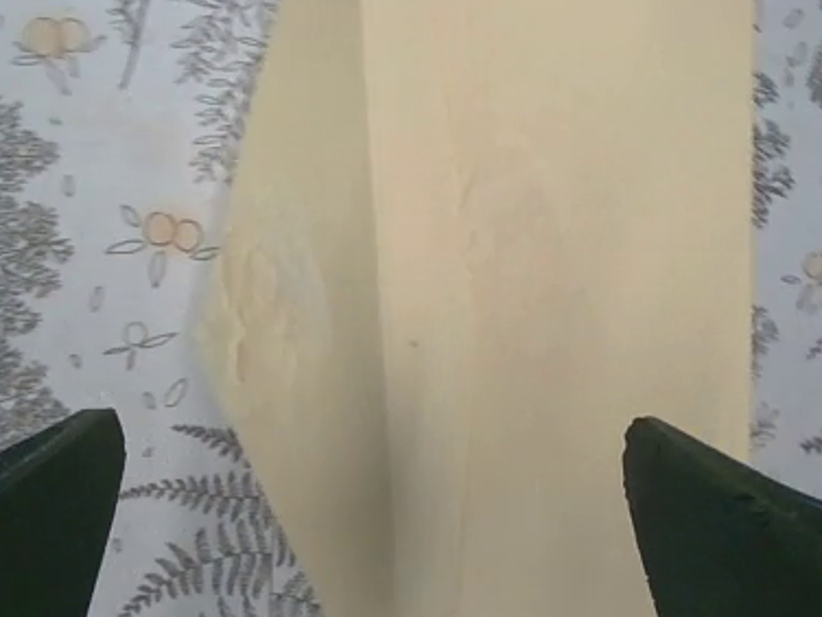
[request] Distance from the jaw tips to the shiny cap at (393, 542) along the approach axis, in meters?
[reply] There isn't a shiny cap in this view.
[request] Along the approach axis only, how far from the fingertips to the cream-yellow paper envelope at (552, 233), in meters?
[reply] 0.100 meters
